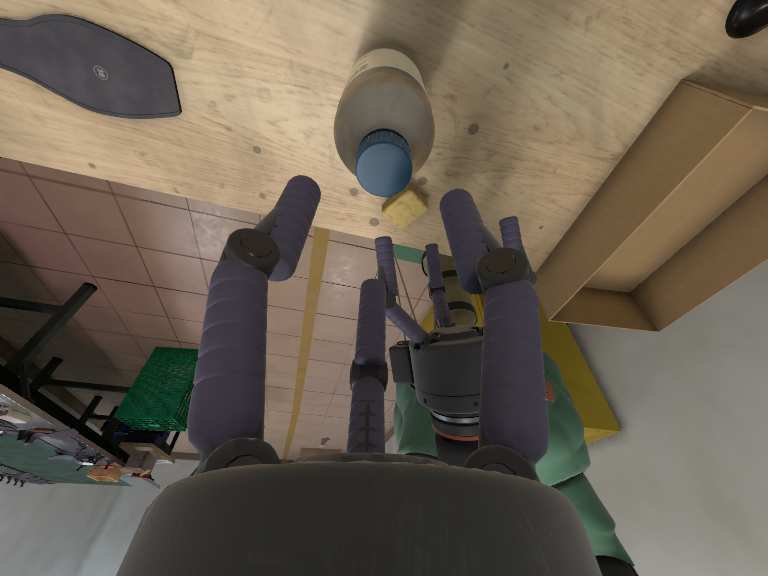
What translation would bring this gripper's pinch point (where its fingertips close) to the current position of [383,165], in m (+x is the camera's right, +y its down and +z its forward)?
(0.003, -0.053, 0.042)

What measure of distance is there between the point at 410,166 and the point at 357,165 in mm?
31

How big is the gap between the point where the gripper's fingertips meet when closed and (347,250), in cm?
151.5

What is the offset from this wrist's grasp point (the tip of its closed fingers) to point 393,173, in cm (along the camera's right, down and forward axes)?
(0.8, -4.9, 4.5)

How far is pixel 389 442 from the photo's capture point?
380.0 cm

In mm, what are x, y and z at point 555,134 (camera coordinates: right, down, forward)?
(192, -172, 328)

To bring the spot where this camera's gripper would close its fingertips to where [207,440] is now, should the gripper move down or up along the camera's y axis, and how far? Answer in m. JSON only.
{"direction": "down", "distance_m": 0.046}

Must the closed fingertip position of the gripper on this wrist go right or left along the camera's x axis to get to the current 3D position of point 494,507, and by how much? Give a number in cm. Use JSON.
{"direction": "right", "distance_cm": 1.6}

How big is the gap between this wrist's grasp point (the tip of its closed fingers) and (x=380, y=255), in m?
0.101

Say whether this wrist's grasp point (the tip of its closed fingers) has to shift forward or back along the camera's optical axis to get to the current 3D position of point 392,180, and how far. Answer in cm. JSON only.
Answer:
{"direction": "forward", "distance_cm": 4.8}

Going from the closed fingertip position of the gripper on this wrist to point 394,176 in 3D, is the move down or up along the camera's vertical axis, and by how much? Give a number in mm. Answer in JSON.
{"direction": "up", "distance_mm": 48}

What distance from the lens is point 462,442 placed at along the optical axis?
237mm

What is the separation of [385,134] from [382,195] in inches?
1.34

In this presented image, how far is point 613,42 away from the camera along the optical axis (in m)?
0.269

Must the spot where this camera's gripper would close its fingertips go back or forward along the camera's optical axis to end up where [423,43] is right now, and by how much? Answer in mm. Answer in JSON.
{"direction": "forward", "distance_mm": 142}

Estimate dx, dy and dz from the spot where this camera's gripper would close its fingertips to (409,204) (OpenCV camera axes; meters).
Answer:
(0.035, -0.087, 0.240)

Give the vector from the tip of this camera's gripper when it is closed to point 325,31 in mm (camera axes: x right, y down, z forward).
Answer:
(-50, -213, 136)

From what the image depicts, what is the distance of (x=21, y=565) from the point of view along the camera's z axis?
9.352ft

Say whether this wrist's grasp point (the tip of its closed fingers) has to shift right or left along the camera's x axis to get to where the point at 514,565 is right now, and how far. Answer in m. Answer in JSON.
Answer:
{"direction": "right", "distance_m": 0.017}
